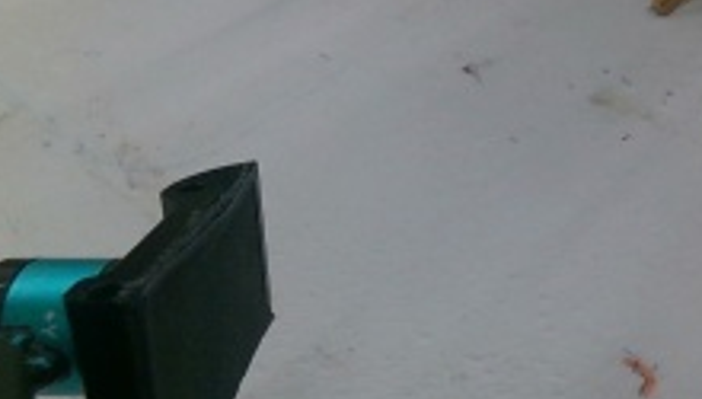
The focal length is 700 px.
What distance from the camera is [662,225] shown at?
0.194 m

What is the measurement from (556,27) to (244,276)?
221 mm

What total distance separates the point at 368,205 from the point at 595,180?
7.2 cm

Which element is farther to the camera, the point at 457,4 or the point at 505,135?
the point at 457,4

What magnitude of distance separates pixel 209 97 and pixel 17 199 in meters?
0.072

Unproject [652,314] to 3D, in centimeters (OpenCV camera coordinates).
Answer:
(7.9, 3.0, 17.3)

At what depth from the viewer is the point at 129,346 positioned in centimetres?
7.2

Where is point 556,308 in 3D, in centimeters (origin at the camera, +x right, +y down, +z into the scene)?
(5.5, 2.9, 17.8)

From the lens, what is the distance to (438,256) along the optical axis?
197 millimetres

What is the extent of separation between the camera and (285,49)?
28.7 cm

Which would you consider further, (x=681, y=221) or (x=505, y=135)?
(x=505, y=135)

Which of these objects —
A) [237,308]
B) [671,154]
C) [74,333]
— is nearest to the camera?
[74,333]

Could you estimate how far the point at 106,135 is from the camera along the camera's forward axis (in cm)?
25.7

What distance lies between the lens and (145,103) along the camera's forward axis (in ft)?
0.886

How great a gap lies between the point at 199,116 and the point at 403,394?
13.7cm

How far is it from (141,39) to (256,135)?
0.091m

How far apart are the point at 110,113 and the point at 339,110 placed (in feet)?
0.278

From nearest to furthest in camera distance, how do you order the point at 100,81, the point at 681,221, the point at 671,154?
the point at 681,221 < the point at 671,154 < the point at 100,81

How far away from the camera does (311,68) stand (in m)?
0.275

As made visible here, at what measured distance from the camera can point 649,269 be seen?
183 mm

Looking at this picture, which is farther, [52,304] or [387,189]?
[387,189]

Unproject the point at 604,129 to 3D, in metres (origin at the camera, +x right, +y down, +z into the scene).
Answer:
(0.087, -0.024, 0.228)

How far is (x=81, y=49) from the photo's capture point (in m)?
0.304
